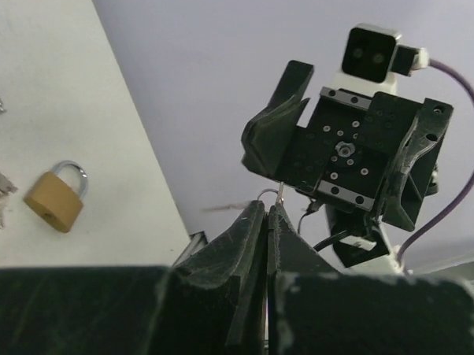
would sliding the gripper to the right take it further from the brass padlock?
yes
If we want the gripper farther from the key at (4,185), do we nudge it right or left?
right
